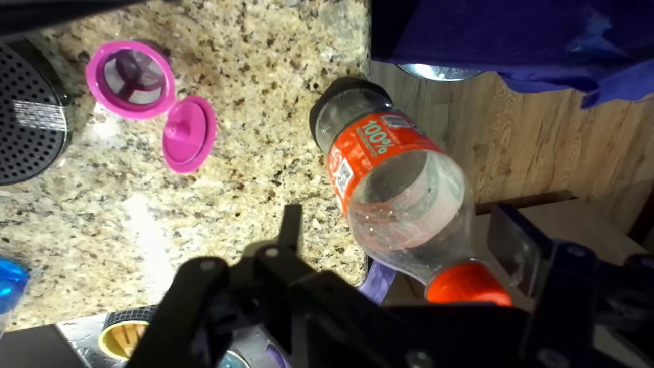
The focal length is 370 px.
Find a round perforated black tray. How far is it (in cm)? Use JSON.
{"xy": [32, 100], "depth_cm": 25.5}
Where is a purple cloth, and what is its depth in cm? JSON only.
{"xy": [557, 45], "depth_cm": 18.3}
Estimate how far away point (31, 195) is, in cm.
33.0
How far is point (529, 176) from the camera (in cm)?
169.3
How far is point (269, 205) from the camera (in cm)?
38.3
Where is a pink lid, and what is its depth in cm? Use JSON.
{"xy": [189, 129], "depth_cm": 24.7}
